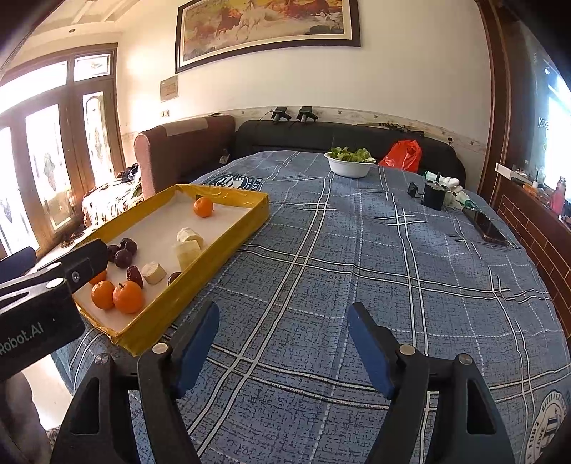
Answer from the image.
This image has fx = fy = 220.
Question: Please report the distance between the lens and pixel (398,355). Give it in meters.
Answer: 0.066 meters

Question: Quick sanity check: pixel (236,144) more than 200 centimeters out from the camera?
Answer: no

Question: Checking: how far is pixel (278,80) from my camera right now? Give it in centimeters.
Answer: 149.3 centimeters

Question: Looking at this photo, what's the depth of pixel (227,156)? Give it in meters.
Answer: 1.685 meters

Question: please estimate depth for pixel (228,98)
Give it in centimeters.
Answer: 171.0 centimeters

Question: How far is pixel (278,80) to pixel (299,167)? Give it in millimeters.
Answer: 1453 millimeters

